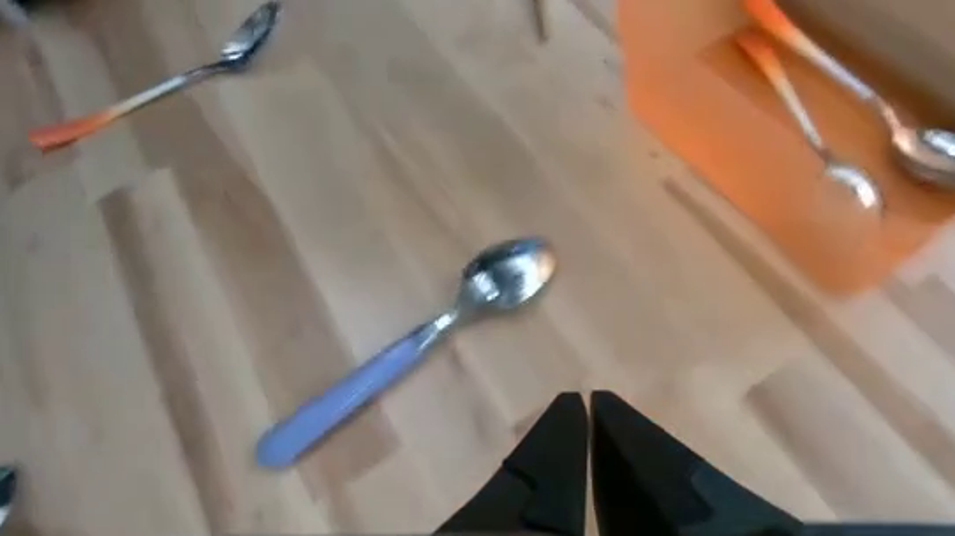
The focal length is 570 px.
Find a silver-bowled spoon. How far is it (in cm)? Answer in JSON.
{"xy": [947, 159], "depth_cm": 27.5}
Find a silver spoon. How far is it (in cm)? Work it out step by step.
Pixel: (508, 274)
Edge pixels: (258, 446), (549, 246)
Span in the image = √((549 − 258)² + (446 − 246)²) = 353 px
True span ≈ 16.3 cm
Depth = focal length × true span / span in the image = 570 × 16.3 / 353 = 26.3 cm
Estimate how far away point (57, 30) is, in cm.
40.2
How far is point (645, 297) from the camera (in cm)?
27.5
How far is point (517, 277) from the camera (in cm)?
27.9
